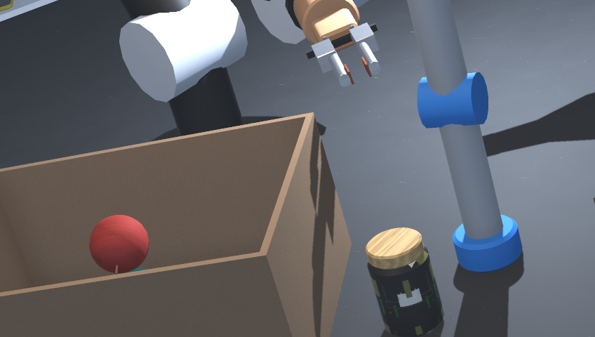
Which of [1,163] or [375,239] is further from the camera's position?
[1,163]

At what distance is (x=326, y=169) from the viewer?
1.557 meters

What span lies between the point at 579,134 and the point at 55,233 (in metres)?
0.639

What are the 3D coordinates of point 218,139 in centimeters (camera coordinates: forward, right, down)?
(156.8, -8.8, -3.2)

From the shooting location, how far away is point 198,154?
1581 mm

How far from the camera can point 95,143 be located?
209.3cm

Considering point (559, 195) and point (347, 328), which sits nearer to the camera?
point (347, 328)

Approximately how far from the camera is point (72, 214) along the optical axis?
5.397 feet

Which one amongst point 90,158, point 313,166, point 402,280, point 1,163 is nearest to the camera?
point 402,280

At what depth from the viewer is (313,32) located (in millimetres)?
1682

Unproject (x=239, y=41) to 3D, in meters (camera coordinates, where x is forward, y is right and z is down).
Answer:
(1.770, -0.073, -0.159)

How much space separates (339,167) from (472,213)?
363 millimetres

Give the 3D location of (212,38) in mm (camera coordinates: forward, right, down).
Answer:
(1739, -104, -161)

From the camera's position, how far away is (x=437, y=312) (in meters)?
1.404

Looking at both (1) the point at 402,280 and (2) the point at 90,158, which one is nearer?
(1) the point at 402,280

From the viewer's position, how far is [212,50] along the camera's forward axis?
174.2 cm

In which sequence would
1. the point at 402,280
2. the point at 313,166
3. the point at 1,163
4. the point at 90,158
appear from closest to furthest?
the point at 402,280 → the point at 313,166 → the point at 90,158 → the point at 1,163

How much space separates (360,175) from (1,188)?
0.442 metres

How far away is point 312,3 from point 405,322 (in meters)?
0.458

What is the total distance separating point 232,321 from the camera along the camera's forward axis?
132.2 centimetres

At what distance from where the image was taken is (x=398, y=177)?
5.676 ft

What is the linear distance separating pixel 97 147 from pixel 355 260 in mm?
631

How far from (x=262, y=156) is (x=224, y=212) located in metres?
0.088
